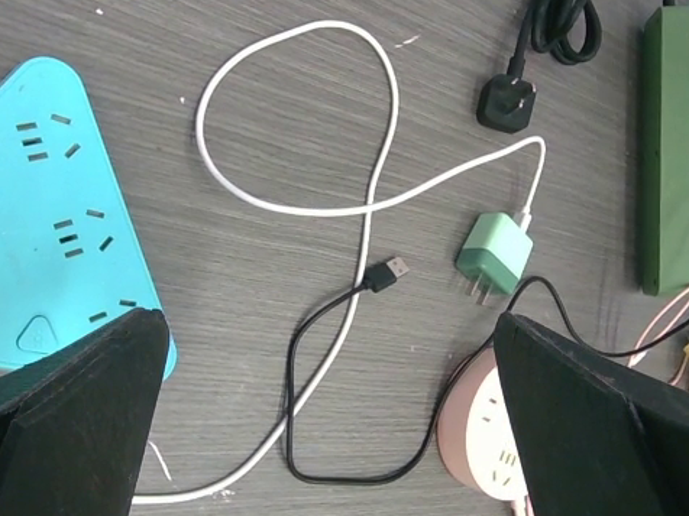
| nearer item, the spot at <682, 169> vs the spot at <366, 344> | the spot at <366, 344> |
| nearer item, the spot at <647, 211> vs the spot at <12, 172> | the spot at <12, 172> |
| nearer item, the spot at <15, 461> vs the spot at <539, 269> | the spot at <15, 461> |
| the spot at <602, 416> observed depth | 9.0 centimeters |
